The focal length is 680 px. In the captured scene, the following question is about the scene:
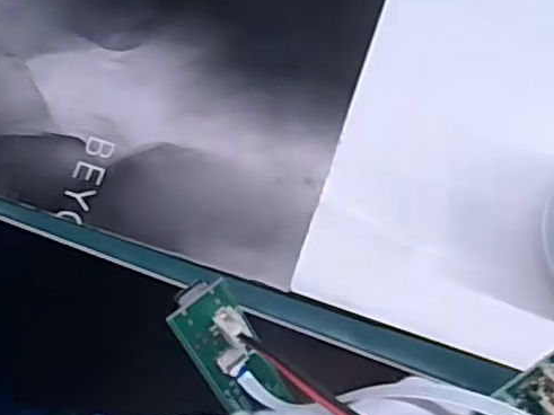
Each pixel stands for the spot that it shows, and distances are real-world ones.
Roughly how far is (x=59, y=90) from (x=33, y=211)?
0.05 metres

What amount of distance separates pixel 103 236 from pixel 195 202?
0.04 meters

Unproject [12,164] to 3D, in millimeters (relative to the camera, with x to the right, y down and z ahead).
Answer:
(-100, -17, 264)

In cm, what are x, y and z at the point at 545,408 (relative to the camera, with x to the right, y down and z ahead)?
(6.9, 5.2, 17.1)

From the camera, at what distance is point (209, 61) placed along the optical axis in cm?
27.4

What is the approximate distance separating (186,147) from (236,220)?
0.117 ft

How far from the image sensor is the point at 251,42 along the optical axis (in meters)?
0.28

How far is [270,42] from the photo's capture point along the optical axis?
0.905 ft

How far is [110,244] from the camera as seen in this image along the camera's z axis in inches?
10.13

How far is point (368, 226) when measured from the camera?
25.2 cm

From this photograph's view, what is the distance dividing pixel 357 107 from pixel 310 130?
0.066 feet

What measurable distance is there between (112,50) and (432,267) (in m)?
0.15

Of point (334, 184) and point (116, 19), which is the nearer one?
point (334, 184)

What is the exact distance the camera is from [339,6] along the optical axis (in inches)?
10.81

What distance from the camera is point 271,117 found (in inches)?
10.46

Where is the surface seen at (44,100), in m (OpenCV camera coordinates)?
(-0.090, -0.042, 0.268)

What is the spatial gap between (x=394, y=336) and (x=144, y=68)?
14.3cm

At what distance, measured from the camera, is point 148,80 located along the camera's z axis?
272mm

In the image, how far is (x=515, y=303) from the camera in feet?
0.79
